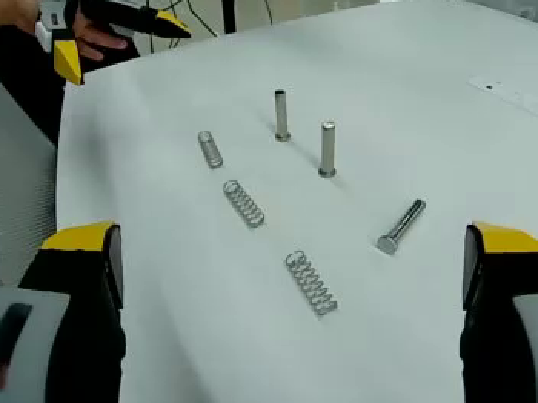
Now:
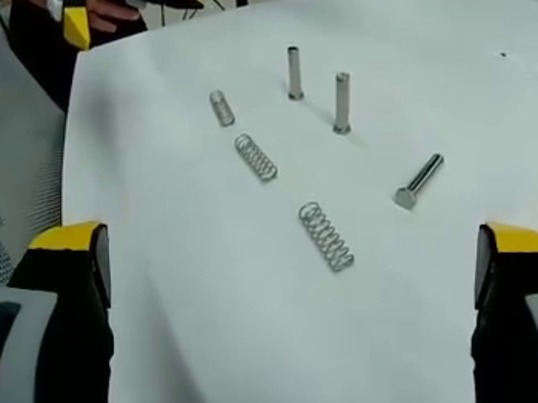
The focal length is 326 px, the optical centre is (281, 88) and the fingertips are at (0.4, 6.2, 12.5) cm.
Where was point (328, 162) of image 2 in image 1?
[313, 207]
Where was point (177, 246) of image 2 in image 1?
[171, 291]
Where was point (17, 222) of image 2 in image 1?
[16, 261]
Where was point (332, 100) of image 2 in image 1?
[318, 146]
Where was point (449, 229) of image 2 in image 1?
[429, 273]
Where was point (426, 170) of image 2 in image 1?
[408, 217]
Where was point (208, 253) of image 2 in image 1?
[201, 298]
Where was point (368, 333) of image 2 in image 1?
[352, 372]
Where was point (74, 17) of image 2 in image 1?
[64, 50]
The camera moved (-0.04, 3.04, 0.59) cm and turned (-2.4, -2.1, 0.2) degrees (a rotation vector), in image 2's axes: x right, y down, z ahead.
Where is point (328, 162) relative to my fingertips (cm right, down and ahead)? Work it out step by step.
In image 1: (313, 207)
Lens distortion: too large to triangulate
Depth: about 26.6 cm
Right of the camera: about 3.9 cm
Down from the camera: about 6.2 cm
Offset = (right, down, depth) - fingertips = (3.9, 6.2, 26.6) - (0.4, 6.2, 12.5) = (3.5, 0.0, 14.1) cm
Between the fingers? no
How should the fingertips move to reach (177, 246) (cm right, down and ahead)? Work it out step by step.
In image 1: (171, 291)
Lens distortion: too large to triangulate
Depth: about 19.7 cm
Right of the camera: about -7.1 cm
Down from the camera: about 10.9 cm
Offset = (right, down, depth) - fingertips = (-7.1, 10.9, 19.7) - (0.4, 6.2, 12.5) = (-7.5, 4.7, 7.2) cm
Between the fingers? no
